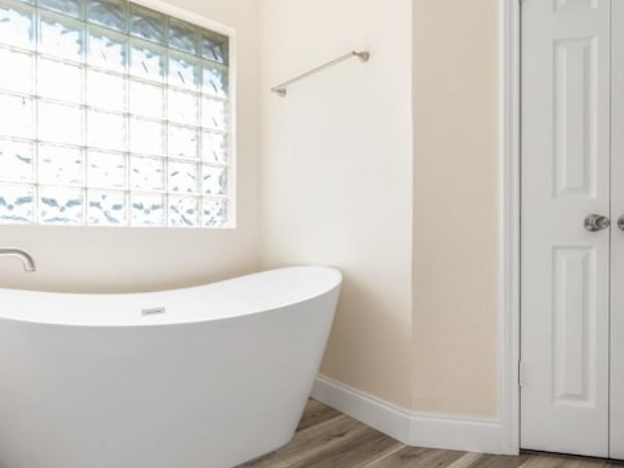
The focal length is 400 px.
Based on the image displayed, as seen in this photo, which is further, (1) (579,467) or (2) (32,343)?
(1) (579,467)

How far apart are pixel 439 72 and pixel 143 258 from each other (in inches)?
64.7

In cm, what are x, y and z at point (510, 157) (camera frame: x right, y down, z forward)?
(76, -29, 156)

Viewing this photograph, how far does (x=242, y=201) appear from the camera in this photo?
2479mm

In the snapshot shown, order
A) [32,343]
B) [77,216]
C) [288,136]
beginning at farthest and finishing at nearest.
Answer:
[288,136], [77,216], [32,343]

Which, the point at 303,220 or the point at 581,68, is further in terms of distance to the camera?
the point at 303,220

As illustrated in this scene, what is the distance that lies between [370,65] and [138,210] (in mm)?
1413

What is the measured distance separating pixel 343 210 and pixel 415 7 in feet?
3.00

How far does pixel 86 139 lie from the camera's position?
198cm

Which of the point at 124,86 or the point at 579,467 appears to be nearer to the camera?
the point at 579,467

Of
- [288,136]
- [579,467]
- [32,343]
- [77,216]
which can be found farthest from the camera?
[288,136]

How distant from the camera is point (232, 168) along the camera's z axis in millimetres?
2485

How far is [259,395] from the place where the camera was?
55.1 inches

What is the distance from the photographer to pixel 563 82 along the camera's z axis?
5.03 ft

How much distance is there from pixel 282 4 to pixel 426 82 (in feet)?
4.05

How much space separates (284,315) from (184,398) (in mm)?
412

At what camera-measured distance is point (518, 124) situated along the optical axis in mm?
1567

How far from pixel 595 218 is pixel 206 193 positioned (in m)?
1.93

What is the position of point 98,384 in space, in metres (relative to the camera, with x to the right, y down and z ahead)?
(-0.56, 0.39, 1.02)

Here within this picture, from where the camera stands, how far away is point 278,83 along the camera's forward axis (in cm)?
243

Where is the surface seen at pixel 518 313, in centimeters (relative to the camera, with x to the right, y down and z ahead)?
(80, 31, 157)

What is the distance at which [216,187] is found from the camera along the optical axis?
2480mm

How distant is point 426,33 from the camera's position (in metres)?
1.64
